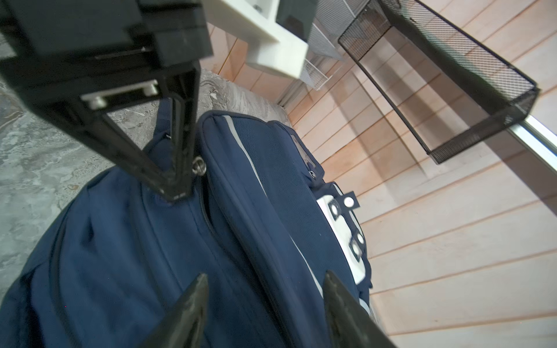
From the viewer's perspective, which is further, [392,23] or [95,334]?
[392,23]

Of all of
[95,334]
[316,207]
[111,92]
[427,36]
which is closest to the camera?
[111,92]

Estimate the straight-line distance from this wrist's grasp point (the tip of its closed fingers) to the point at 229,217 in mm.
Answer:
47

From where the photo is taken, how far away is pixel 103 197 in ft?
0.457

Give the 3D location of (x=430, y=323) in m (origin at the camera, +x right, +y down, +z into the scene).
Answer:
(0.341, 0.295, 0.401)

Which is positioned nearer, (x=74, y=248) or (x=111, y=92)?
(x=111, y=92)

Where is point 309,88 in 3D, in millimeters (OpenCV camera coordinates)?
(158, -276, 704)

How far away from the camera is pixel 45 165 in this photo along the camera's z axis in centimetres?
21.2

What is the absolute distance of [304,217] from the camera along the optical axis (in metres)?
0.219

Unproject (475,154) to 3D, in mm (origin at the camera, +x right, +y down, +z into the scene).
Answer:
(420, -29, 387)

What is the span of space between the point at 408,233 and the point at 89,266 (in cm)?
55.3

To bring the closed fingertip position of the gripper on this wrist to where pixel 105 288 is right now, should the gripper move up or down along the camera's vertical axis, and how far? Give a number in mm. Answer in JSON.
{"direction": "down", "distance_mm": 21}

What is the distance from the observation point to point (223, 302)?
12.2cm

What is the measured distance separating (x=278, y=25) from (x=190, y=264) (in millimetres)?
138

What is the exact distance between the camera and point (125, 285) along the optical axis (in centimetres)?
12.5

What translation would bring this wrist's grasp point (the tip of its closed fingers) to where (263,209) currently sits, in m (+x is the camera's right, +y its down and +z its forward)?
(0.000, -0.022, 0.053)

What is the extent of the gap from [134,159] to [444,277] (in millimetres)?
565

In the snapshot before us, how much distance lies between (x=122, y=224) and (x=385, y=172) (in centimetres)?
54.3

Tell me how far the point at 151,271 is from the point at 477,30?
0.669 metres

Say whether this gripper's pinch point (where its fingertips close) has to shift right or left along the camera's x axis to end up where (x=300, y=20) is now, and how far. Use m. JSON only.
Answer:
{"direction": "right", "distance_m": 0.020}

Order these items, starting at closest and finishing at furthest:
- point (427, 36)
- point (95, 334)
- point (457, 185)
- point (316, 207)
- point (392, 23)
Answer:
point (95, 334), point (316, 207), point (427, 36), point (457, 185), point (392, 23)

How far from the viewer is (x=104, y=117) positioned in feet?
0.256

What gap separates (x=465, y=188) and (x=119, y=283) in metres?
0.565

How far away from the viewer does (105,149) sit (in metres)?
0.085

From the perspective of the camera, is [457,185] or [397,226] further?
[397,226]

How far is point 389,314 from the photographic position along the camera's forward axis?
450 mm

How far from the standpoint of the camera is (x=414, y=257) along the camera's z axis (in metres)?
0.433
